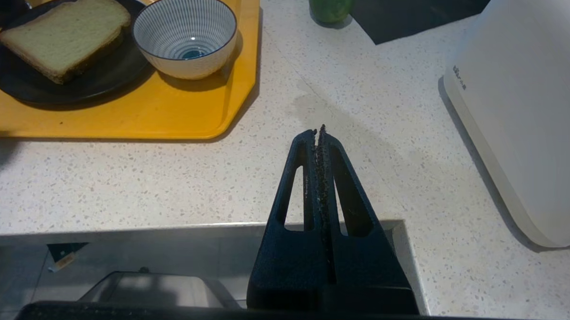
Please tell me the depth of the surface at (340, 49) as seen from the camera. It's roughly 16.5 in from the lens.
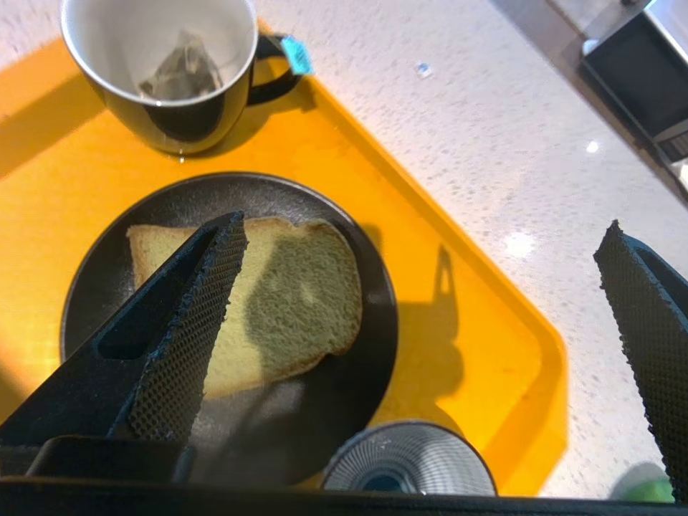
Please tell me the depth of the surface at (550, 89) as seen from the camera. It's roughly 15.9 in from the lens.
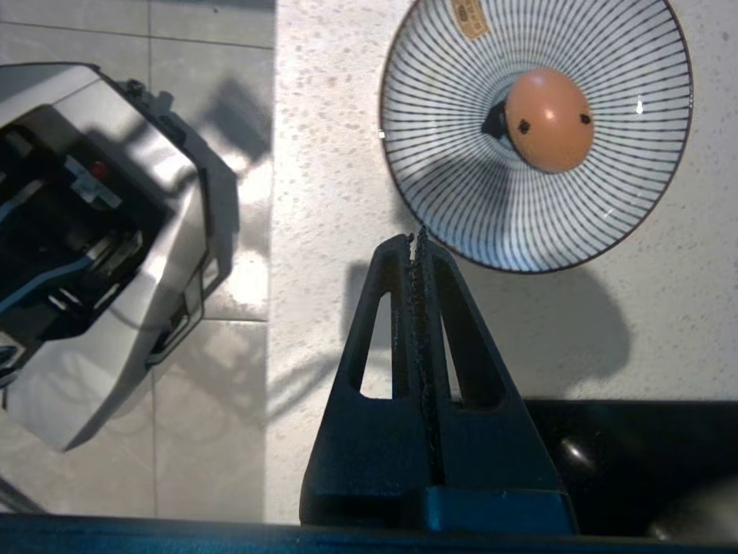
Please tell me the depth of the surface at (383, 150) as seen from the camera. It's roughly 10.6 in from the lens.
